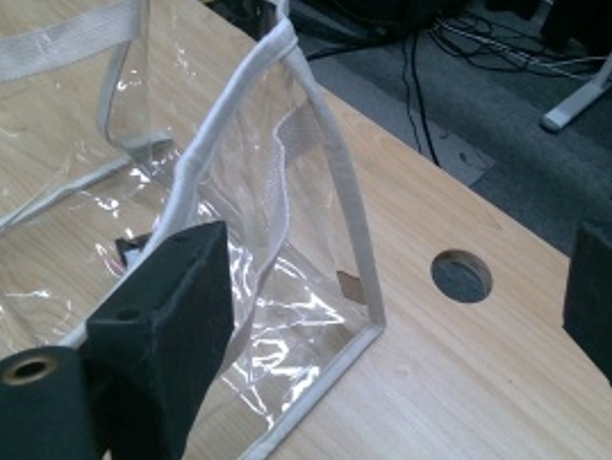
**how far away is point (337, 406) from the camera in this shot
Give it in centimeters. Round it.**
roughly 31 centimeters

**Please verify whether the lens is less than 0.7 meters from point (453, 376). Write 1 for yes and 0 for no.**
1

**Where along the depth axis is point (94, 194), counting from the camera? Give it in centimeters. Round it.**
roughly 39 centimeters

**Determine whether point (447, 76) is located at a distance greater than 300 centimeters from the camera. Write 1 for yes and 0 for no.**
0

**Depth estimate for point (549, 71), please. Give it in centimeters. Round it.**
roughly 172 centimeters

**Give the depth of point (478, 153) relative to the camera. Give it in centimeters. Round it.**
roughly 141 centimeters

